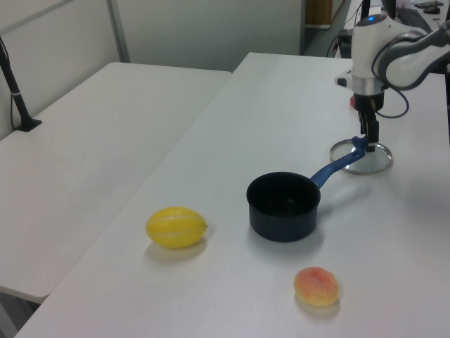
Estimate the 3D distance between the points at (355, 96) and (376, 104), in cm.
5.6
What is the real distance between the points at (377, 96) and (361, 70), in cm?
8.6
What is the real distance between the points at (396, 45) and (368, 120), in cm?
23.0
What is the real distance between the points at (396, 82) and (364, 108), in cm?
17.6
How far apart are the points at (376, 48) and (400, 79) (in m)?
0.12
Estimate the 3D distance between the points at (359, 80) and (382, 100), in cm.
9.0
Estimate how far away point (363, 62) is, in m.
1.02
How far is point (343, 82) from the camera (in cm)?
111.2
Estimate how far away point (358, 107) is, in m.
1.11
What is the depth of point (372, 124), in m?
1.09
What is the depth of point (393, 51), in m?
0.92
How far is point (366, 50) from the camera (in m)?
1.00
